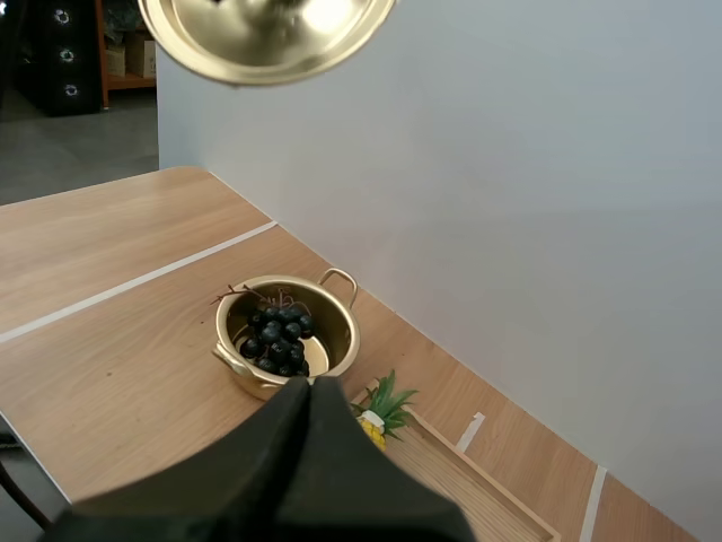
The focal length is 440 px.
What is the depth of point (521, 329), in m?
0.565
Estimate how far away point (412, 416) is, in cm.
51.6
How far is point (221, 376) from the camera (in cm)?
50.7
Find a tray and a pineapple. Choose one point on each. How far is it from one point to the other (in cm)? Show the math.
Tray: at (500, 518), depth ≈ 46.8 cm
Pineapple: at (385, 417), depth ≈ 47.3 cm
Gap across the image ≈ 16.6 cm
Depth gap = 47.3 - 46.8 = 0.5 cm
Distance = √(gap across the image² + depth gap²) = √(16.6² + 0.5²) = 16.6 cm
